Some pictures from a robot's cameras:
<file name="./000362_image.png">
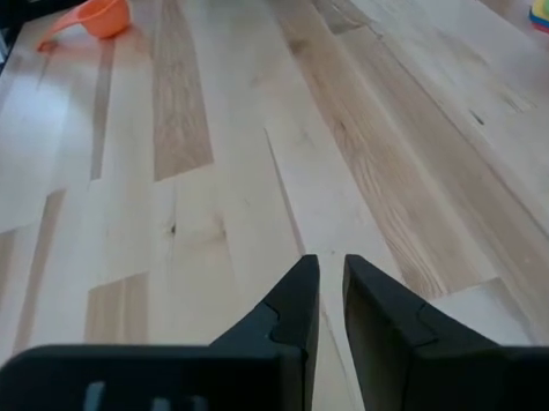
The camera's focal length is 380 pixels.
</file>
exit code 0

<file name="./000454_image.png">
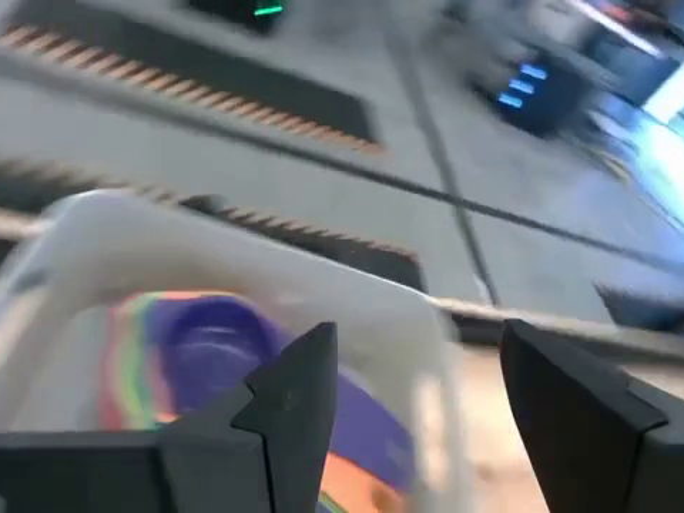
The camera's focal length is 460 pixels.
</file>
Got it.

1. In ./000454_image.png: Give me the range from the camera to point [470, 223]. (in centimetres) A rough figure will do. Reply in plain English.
Somewhere near 219 cm.
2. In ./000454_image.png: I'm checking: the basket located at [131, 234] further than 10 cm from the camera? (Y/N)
Y
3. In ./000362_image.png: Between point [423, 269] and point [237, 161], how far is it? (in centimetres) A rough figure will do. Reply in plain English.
Around 15 cm.
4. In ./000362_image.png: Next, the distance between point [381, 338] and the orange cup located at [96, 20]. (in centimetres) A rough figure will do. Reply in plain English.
roughly 49 cm
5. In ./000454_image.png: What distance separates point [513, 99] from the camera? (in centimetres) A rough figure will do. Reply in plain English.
323 cm, roughly.
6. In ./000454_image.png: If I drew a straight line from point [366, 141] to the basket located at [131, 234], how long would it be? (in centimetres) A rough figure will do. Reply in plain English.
Estimated: 215 cm.
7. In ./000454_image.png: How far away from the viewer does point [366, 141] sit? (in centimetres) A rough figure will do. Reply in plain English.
Depth: 231 cm.
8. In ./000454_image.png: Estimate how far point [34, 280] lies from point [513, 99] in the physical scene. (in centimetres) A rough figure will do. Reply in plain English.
I'd say 351 cm.
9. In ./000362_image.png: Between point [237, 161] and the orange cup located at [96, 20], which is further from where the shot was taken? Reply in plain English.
It's the orange cup located at [96, 20].
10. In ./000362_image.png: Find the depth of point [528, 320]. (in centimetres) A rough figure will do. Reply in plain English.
The depth is 16 cm.
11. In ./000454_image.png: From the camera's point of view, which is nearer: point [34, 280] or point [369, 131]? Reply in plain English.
Point [34, 280], it seems.
